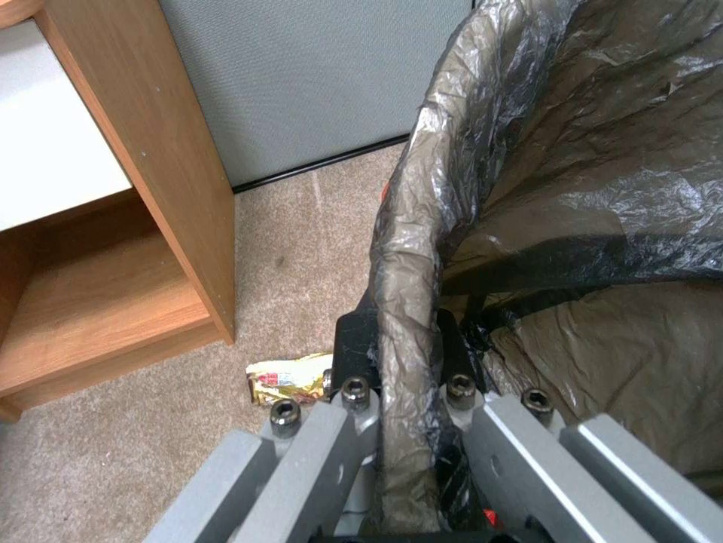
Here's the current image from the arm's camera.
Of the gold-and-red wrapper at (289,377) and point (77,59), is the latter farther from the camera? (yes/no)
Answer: no
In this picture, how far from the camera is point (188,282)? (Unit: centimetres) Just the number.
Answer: 68
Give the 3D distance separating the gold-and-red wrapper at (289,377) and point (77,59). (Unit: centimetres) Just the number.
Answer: 42
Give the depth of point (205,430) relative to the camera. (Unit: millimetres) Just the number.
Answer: 610
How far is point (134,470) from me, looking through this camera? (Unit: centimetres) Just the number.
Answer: 59
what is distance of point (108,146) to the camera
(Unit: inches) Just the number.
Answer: 17
